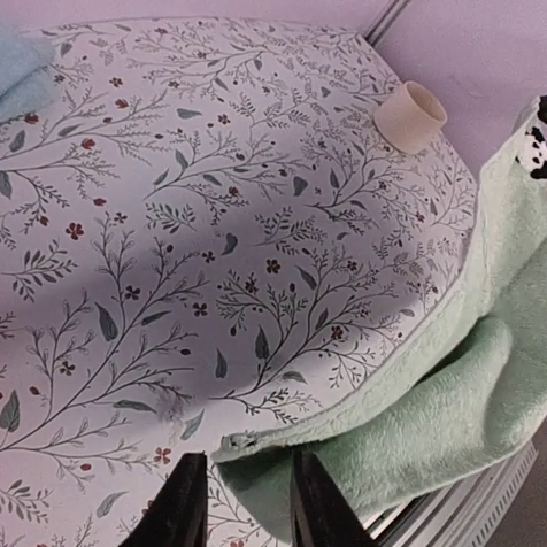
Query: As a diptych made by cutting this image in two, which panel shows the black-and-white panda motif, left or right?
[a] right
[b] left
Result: [a] right
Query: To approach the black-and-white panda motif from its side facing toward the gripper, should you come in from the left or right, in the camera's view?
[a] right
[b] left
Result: [b] left
